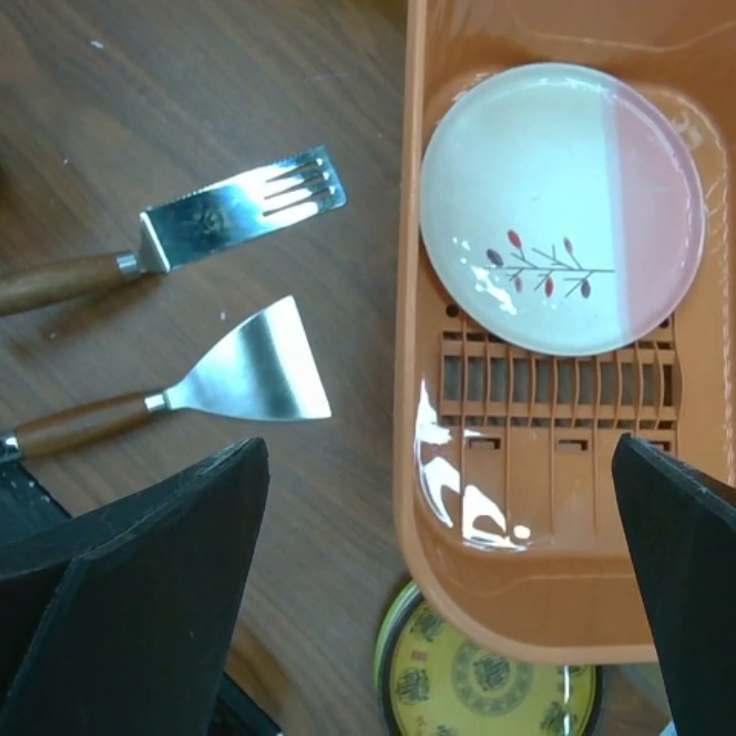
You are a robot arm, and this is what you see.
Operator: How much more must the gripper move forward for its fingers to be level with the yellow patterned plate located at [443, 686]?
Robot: About 1.5 centimetres.
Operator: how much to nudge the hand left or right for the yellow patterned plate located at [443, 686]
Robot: Right by 0.1 centimetres.
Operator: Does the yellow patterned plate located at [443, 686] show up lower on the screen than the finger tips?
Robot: Yes.
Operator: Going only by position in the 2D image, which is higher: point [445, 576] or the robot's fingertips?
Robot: The robot's fingertips.
